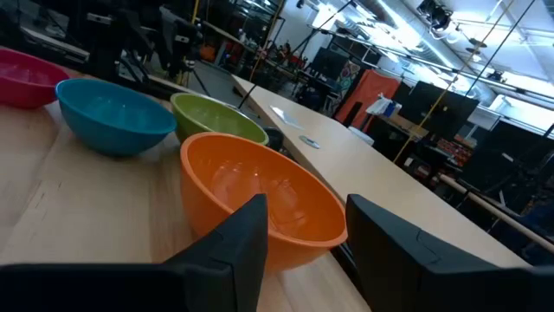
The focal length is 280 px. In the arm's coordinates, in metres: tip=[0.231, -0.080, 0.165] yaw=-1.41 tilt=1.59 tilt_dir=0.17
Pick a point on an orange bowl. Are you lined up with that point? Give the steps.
Orange bowl: at (289, 201)
Going straight down, the gripper lands: below the image
Offset right in the image: about 0.069 m
Offset up in the image: about 0.271 m
Image right, in the arm's axes = (cos(yaw), sin(yaw)) = (cos(-1.41), sin(-1.41)) = (0.160, -0.987)
Image up, in the arm's axes = (-sin(yaw), cos(yaw)) = (0.987, 0.160)
Move = offset right * image right + offset up * image up = 0.069 * (0.160, -0.987) + 0.271 * (0.987, 0.160) = (0.279, -0.025) m
Goal = tip + move = (0.231, -0.080) + (0.279, -0.025) = (0.510, -0.105) m
Length of the move = sqrt(0.279^2 + (-0.025)^2) = 0.280 m
Lined up (within 0.02 m)? 0.280 >= 0.02, so no
